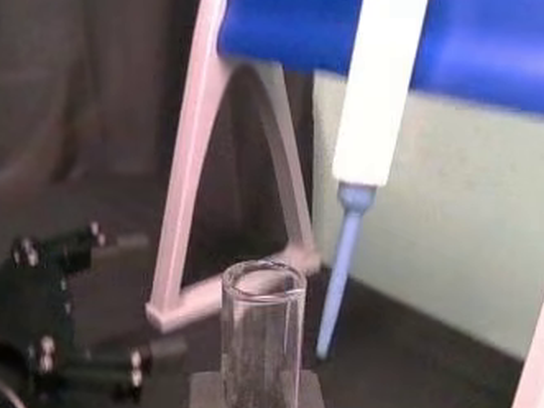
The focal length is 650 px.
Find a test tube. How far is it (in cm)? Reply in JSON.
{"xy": [262, 321], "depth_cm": 13.8}
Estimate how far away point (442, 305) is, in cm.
88.9
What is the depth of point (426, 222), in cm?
87.0
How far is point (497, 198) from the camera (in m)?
0.776
